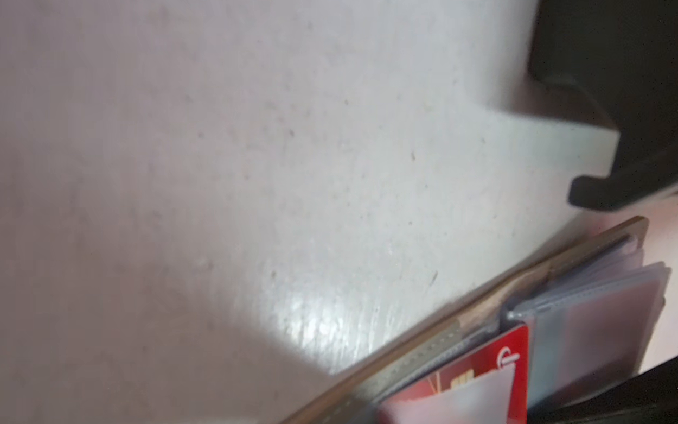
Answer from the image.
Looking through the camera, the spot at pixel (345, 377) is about 8.4 centimeters away.
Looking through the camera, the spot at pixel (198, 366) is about 6.5 centimeters away.
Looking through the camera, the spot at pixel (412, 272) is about 8.5 centimeters away.
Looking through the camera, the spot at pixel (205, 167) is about 5.7 centimeters away.
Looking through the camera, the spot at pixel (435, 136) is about 7.6 centimeters away.
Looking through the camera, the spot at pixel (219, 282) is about 6.3 centimeters away.
